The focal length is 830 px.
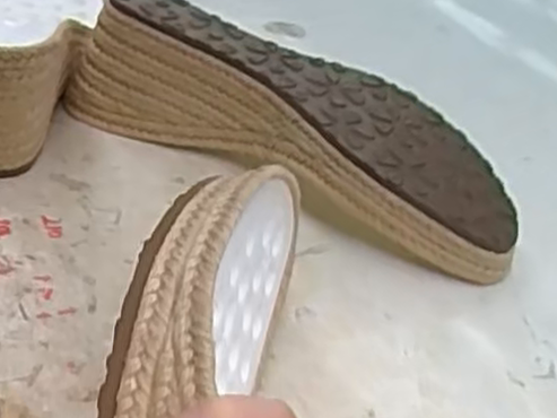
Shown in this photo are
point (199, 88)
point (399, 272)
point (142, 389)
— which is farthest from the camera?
point (199, 88)

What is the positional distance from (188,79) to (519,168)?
0.656ft

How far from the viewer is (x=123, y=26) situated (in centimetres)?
43.0

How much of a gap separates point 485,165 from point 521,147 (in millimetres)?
95

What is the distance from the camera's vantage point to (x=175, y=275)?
23.2 centimetres

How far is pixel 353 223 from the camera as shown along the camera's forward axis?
391 mm

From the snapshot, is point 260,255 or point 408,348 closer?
point 260,255

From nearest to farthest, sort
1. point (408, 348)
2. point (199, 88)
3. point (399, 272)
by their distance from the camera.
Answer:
point (408, 348) < point (399, 272) < point (199, 88)

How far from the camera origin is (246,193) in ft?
0.86

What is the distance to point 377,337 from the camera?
346 mm

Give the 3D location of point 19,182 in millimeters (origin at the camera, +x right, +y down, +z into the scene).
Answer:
(-127, -13, 401)

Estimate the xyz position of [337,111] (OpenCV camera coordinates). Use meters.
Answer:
(0.028, -0.047, 0.401)

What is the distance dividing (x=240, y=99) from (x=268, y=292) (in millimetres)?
135

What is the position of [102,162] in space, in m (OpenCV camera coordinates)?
(-0.090, -0.024, 0.421)

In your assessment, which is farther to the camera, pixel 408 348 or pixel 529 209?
pixel 529 209

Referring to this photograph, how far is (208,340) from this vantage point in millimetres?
217

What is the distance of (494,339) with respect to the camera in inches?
14.02

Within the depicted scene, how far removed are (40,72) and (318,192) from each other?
139 millimetres

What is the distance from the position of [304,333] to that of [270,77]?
140 mm

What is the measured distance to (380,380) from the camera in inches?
12.82

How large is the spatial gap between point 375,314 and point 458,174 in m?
0.09

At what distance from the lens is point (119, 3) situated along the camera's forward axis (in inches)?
16.88

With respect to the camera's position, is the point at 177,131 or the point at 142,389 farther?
the point at 177,131
